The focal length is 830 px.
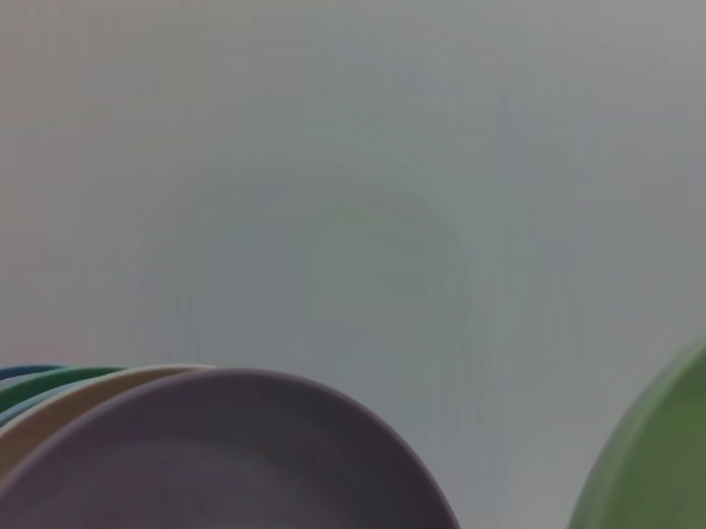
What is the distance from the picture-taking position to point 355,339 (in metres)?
0.49

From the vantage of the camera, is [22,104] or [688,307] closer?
[22,104]

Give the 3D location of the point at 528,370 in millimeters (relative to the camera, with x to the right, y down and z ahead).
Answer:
(106, 65, 514)

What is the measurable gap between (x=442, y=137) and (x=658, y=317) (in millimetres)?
178

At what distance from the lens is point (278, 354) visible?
481mm

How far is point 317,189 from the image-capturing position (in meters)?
0.49

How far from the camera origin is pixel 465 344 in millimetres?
505

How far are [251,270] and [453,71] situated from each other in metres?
0.17

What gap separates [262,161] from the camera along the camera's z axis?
49.2cm

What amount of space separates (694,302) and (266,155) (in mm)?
285

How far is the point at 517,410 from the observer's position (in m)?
0.51

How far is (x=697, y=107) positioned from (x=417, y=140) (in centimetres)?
18.9

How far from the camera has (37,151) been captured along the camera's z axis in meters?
0.45

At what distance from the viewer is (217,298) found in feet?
1.58

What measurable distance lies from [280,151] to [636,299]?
24.2cm

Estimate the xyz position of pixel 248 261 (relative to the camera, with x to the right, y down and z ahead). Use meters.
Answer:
(-0.061, -0.002, 0.488)

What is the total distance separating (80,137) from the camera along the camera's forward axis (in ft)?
1.51

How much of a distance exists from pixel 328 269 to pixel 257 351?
6.4 centimetres

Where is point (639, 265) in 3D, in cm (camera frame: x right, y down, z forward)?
(18.1, 0.0, 53.6)
